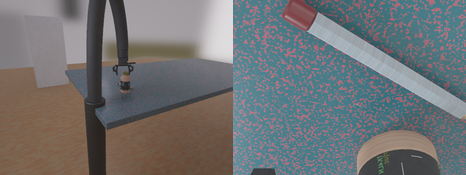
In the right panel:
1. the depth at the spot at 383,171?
16.6 centimetres
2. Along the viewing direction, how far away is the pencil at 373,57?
14.6 centimetres
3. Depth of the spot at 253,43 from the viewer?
15.3 centimetres
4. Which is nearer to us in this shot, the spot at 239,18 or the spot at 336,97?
the spot at 239,18
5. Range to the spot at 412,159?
16.9 centimetres
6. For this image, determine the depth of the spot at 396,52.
15.5 centimetres
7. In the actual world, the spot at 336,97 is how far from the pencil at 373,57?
3.7 centimetres
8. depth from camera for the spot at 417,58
15.7 centimetres
